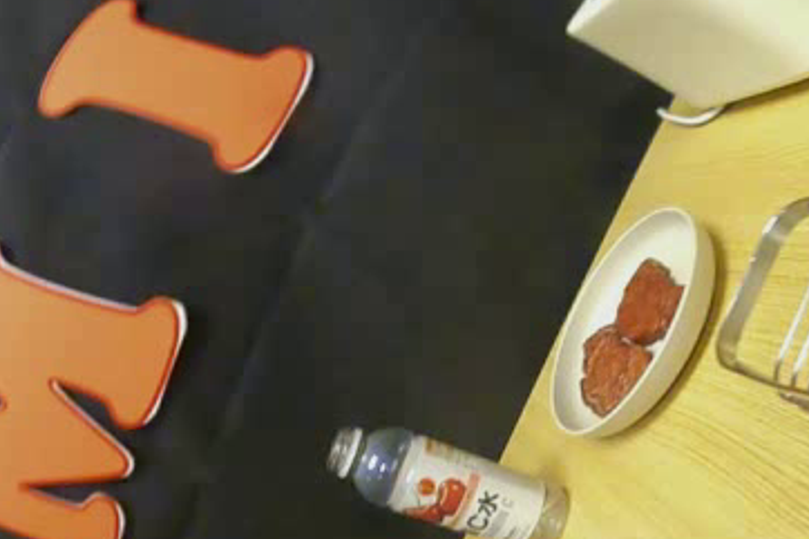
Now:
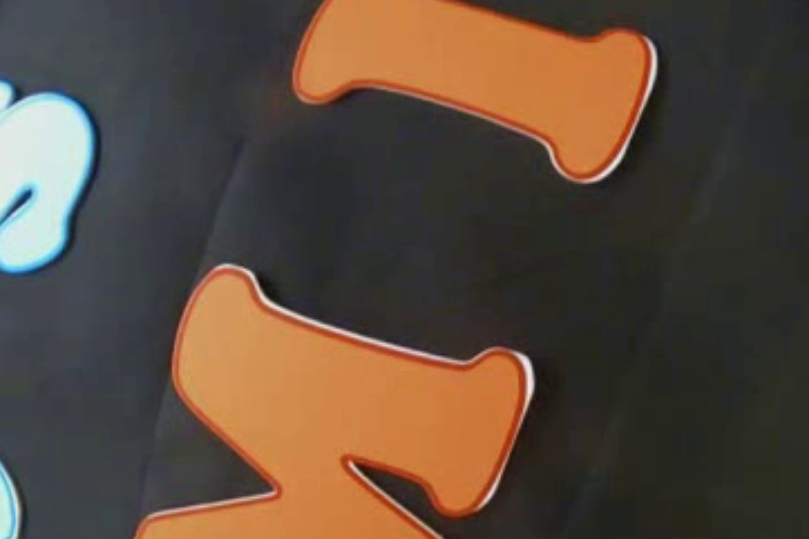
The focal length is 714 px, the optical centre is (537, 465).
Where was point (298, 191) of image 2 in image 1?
[34, 180]
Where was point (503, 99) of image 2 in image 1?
[186, 110]
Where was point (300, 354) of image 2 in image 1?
[24, 303]
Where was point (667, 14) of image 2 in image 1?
[329, 31]
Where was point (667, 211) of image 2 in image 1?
[306, 189]
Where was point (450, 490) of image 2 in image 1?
[125, 407]
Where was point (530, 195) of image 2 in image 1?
[198, 181]
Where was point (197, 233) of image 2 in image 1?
out of view
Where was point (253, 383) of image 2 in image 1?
out of view
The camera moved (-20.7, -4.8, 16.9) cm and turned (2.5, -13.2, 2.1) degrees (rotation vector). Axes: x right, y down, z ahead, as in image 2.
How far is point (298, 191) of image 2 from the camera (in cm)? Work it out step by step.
Same point in image 1: (34, 180)
Lens distortion: too large to triangulate
Depth by eye ≈ 51.0 cm
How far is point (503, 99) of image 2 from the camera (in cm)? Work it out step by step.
Same point in image 1: (186, 110)
Lens distortion: too large to triangulate
Depth by eye ≈ 50.5 cm
